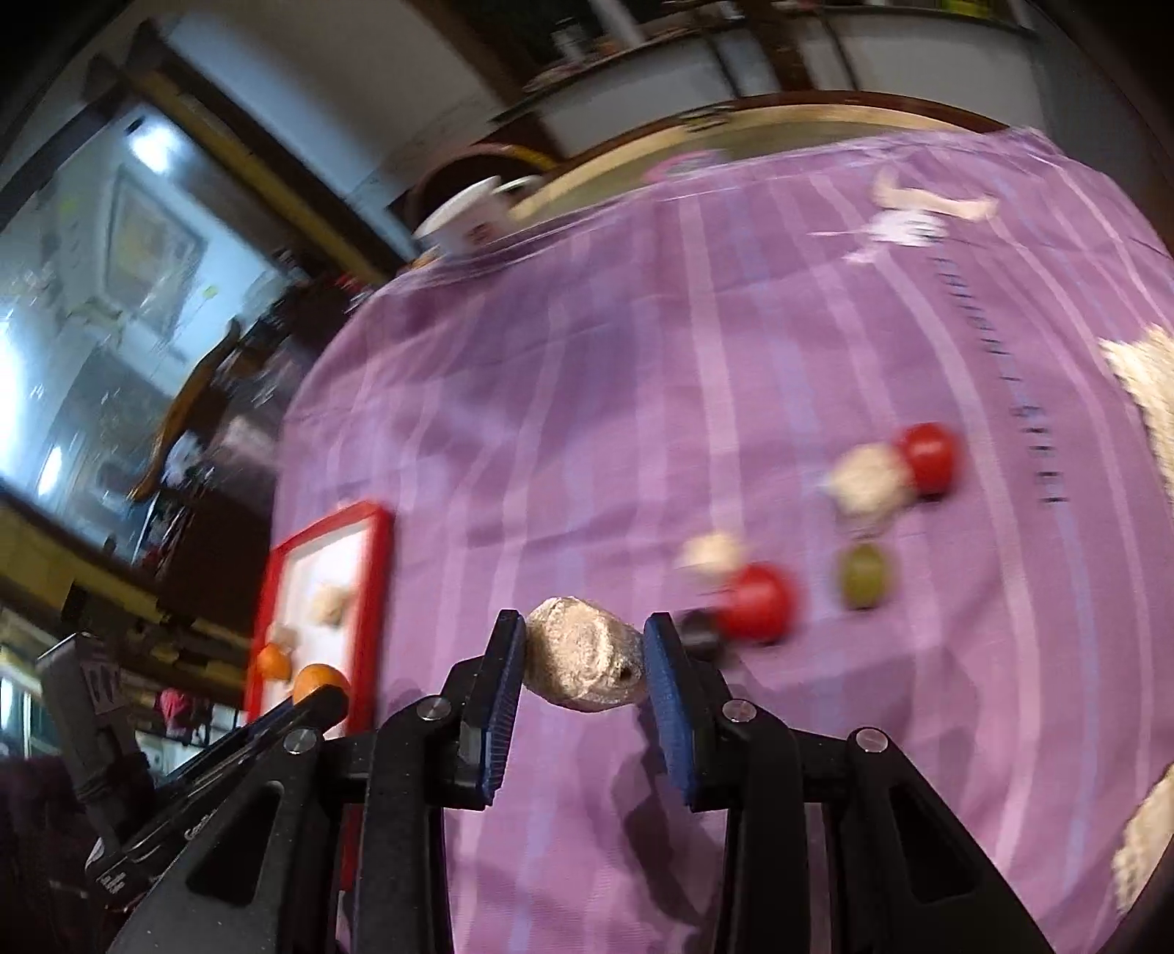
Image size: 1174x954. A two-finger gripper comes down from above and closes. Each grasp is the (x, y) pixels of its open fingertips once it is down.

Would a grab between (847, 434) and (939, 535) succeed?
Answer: Yes

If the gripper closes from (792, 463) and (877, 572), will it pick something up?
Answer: No

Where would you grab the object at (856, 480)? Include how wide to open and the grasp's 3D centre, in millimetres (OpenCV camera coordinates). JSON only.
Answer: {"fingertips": [[864, 434], [924, 529]], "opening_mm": 54, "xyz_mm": [136, -12, 161]}

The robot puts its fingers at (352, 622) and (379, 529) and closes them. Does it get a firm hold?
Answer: No

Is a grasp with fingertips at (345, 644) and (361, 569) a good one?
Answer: No

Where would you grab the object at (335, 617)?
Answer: [[322, 641], [350, 570]]

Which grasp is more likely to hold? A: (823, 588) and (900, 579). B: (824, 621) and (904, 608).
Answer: A

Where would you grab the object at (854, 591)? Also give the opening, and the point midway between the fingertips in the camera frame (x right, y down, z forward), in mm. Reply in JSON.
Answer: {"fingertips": [[813, 572], [909, 592]], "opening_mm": 43, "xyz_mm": [113, 30, 154]}

